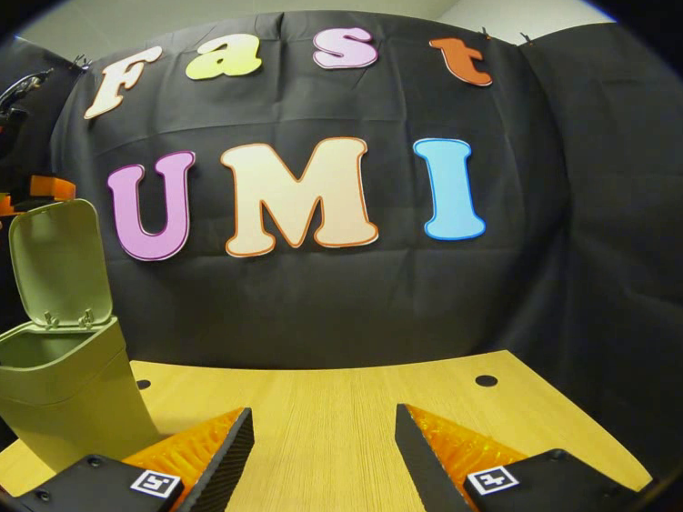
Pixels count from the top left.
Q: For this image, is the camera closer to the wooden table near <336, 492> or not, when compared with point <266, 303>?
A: yes
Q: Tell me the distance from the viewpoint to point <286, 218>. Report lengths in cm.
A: 65.5 cm
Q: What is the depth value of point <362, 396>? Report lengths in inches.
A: 21.4 in
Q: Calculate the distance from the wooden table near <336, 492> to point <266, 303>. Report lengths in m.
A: 0.494 m
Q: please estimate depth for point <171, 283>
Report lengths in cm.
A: 64.4 cm
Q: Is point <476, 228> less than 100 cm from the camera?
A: yes
